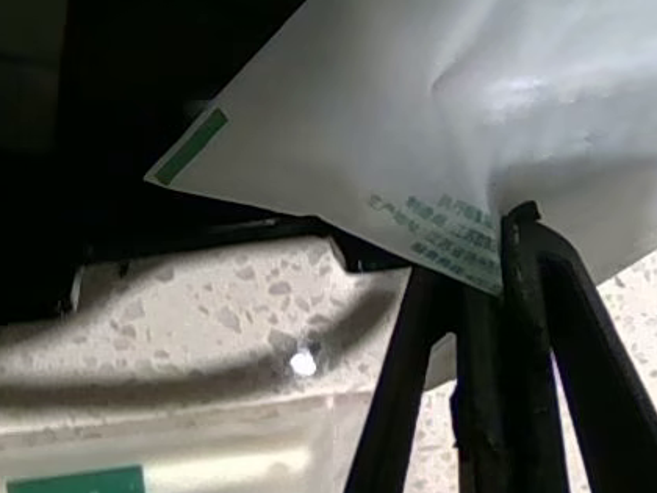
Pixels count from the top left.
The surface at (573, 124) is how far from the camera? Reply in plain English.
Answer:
Measured from the camera, the surface at (573, 124) is 12.2 centimeters away.
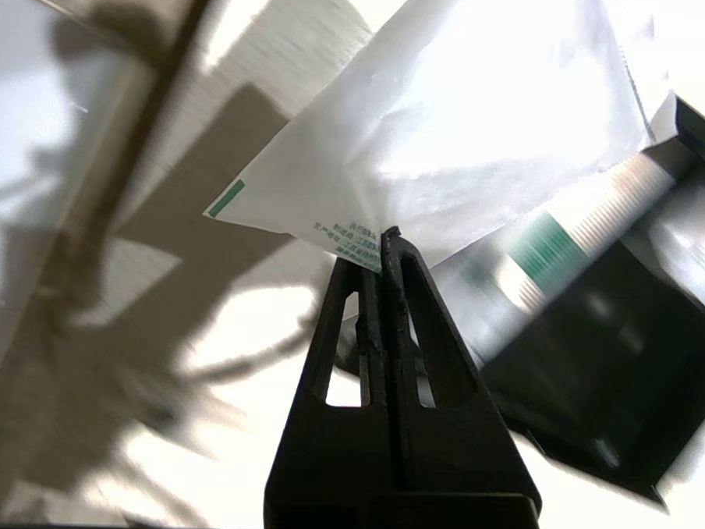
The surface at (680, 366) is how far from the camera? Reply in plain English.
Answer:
Measured from the camera, the surface at (680, 366) is 29.3 centimeters away.
